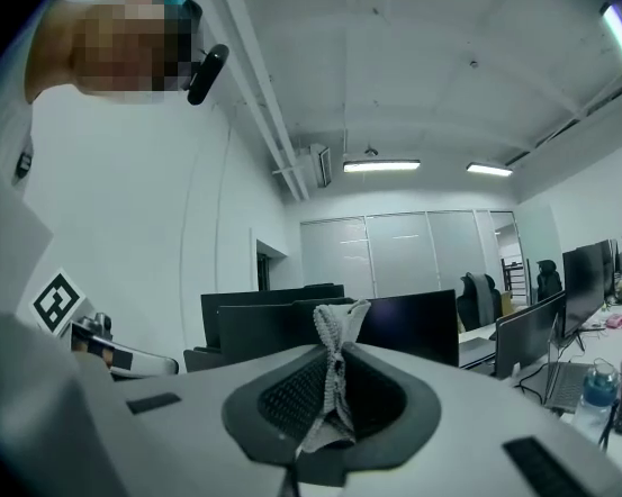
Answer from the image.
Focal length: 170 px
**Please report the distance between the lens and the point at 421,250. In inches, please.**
105.0 inches

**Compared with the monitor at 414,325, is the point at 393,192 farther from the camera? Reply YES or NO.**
YES

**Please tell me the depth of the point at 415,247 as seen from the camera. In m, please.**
2.695 metres

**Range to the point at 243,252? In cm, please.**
162.2 centimetres

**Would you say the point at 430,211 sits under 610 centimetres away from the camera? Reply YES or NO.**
YES

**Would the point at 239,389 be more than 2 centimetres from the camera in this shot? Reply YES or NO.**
YES

